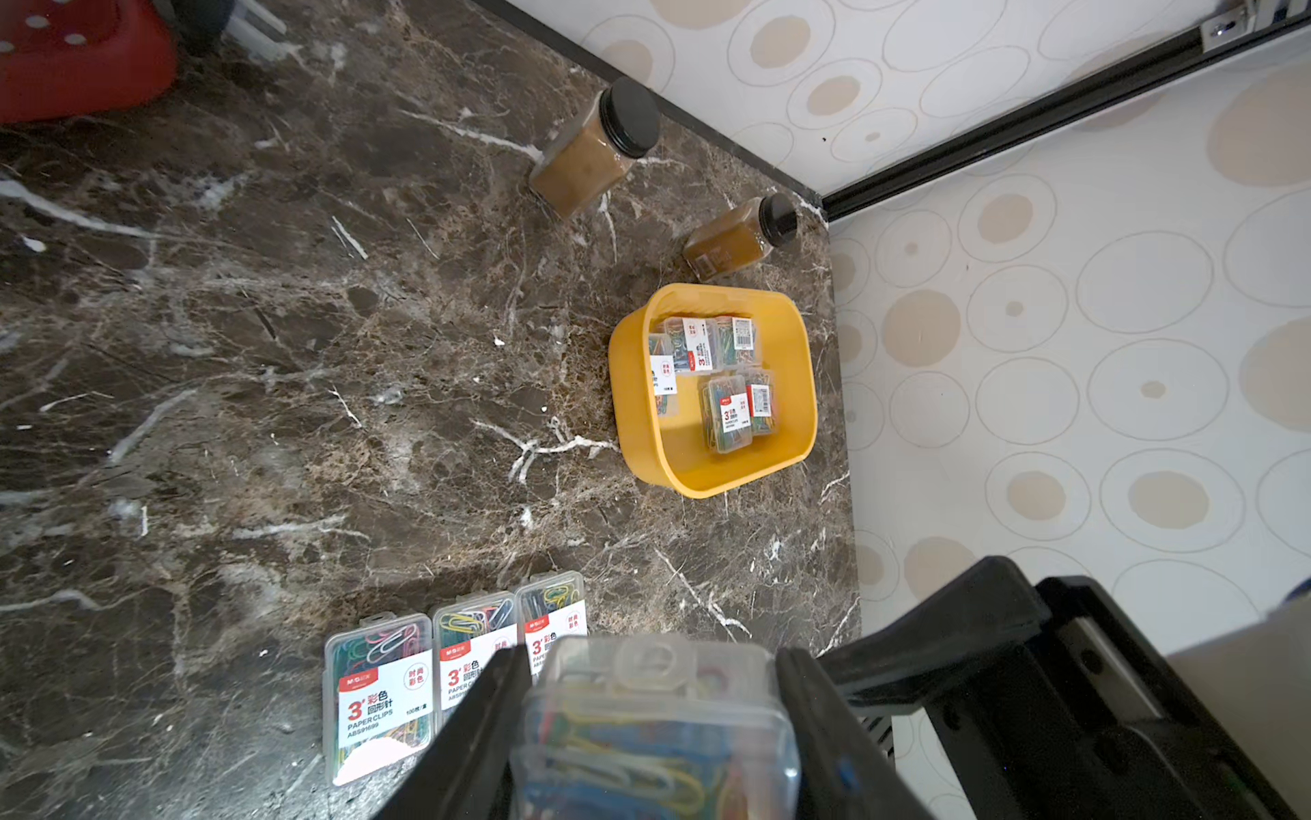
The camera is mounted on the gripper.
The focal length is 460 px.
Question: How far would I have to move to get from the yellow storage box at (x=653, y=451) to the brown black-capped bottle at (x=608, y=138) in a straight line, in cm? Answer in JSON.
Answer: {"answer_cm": 20.3}

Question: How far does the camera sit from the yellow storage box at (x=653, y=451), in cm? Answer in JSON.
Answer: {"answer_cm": 34.8}

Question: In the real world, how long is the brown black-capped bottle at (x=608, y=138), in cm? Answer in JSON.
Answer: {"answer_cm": 10.7}

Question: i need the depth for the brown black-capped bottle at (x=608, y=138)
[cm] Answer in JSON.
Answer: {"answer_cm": 29.9}

